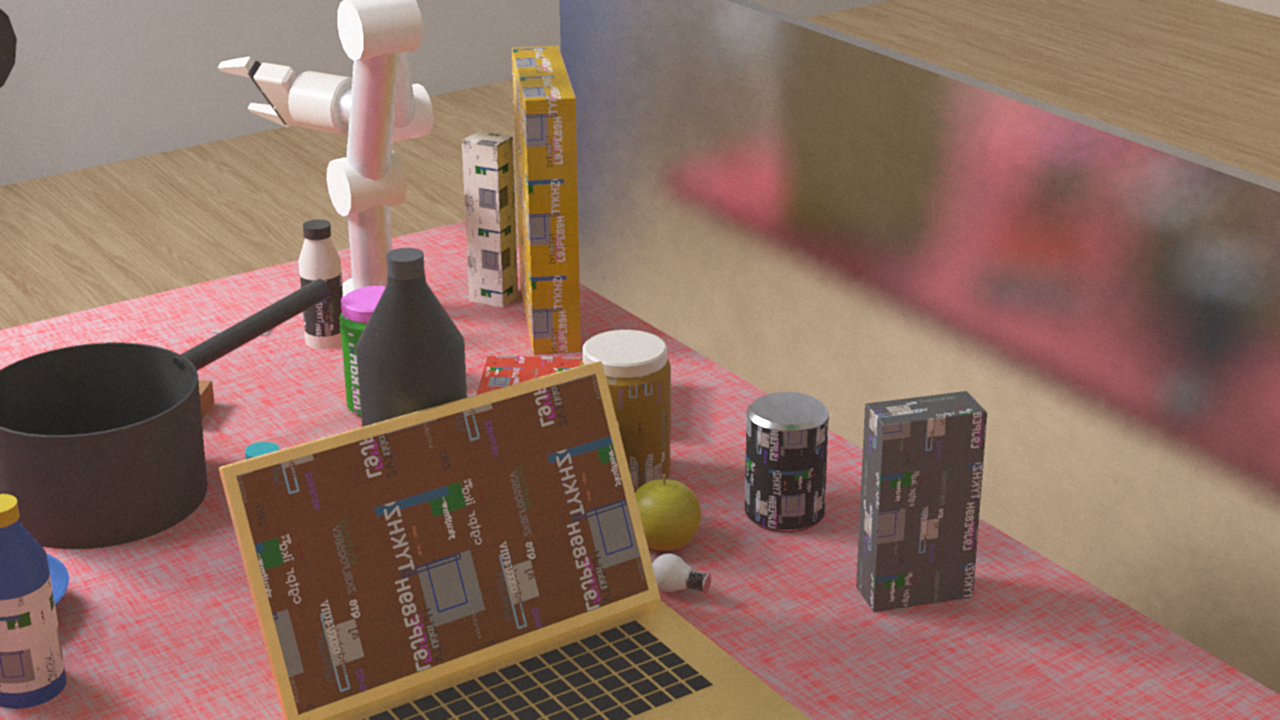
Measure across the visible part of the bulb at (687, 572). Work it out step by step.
Real span ≈ 4.4 cm
Endpoints: (654, 572), (706, 573)
Apparent span = √((706 - 654)² + (573 - 572)²) = 52 px
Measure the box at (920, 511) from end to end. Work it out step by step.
Real span ≈ 18.4 cm
Endpoints: (916, 605), (926, 396)
Apparent span = √((926 - 916)² + (605 - 396)²) = 209 px
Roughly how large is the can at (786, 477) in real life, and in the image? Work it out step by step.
Real span ≈ 12.7 cm
Endpoints: (785, 532), (788, 392)
Apparent span = √((788 - 785)² + (532 - 392)²) = 140 px
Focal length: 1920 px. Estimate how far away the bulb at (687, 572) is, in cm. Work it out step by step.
Depth = focal length · real span / apparent span = 1920 · 4.4 / 52 = 162.5 cm
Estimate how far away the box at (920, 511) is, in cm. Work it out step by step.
Depth = focal length · real span / apparent span = 1920 · 18.4 / 209 = 169.0 cm
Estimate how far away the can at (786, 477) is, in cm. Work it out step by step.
Depth = focal length · real span / apparent span = 1920 · 12.7 / 140 = 174.2 cm
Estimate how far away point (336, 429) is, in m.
1.933
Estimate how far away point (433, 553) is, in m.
1.520
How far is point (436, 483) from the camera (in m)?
1.525
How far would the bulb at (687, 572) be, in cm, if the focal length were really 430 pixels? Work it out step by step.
Depth = focal length · real span / apparent span = 430 · 4.4 / 52 = 36.4 cm
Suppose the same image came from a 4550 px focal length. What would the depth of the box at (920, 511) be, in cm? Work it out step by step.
Depth = focal length · real span / apparent span = 4550 · 18.4 / 209 = 400.6 cm
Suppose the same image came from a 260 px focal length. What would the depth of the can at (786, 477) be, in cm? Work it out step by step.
Depth = focal length · real span / apparent span = 260 · 12.7 / 140 = 23.6 cm
